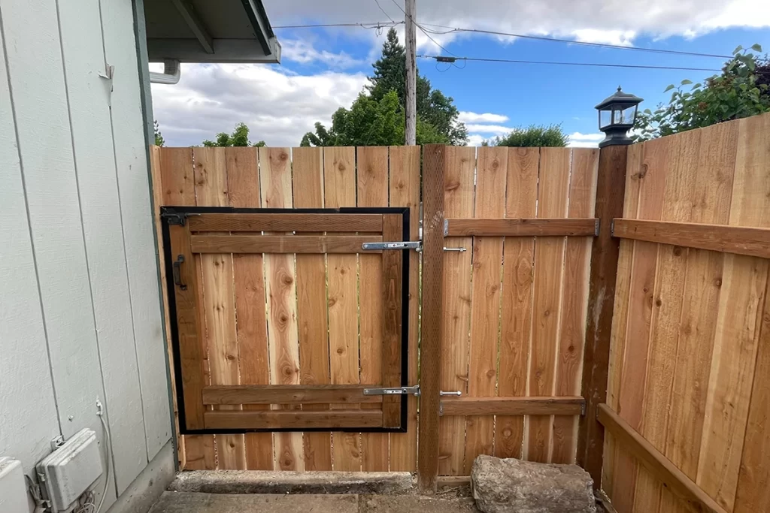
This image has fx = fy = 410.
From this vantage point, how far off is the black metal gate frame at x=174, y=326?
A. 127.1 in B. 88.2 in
B. 88.2 in
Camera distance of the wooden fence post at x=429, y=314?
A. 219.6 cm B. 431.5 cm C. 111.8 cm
A. 219.6 cm
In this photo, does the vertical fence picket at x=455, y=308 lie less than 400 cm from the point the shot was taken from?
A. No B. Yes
B. Yes
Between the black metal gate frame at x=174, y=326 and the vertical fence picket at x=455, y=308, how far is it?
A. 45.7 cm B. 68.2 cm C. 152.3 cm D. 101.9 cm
C. 152.3 cm
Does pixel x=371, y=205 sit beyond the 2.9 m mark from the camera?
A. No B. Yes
A. No
